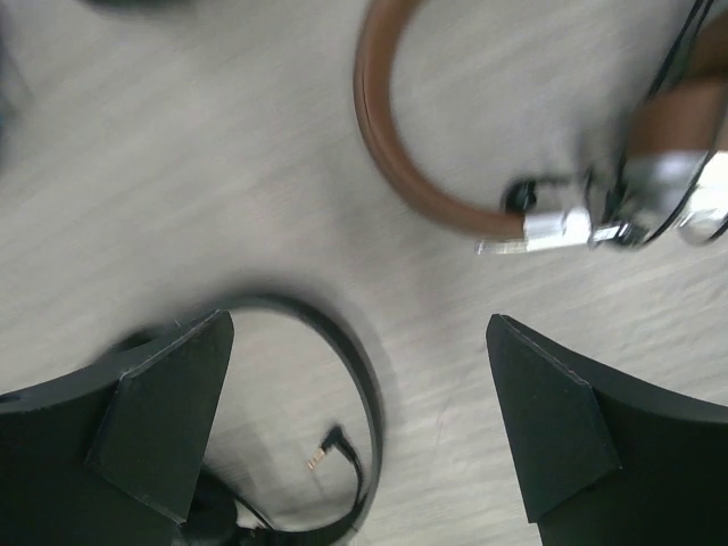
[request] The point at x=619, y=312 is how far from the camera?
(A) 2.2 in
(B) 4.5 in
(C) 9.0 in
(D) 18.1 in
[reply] (C) 9.0 in
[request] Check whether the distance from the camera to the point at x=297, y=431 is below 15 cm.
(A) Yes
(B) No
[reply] (B) No
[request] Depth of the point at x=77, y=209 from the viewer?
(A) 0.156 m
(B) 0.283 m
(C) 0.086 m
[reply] (B) 0.283 m
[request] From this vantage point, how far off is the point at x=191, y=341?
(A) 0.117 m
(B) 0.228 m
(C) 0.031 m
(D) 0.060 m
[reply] (A) 0.117 m
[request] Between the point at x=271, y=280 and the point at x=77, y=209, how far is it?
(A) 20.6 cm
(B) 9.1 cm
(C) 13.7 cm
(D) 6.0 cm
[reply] (C) 13.7 cm
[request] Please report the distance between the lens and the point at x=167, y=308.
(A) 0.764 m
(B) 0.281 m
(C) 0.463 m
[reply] (B) 0.281 m
